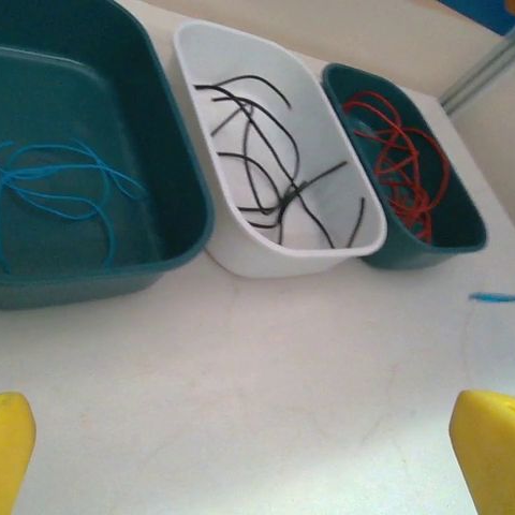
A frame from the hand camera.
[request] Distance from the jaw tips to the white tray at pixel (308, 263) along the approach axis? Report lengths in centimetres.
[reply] 22.2 centimetres
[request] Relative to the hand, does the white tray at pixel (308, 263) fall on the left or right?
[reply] right
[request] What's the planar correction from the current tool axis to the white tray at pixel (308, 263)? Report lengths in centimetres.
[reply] 5.4 centimetres right, 7.3 centimetres down
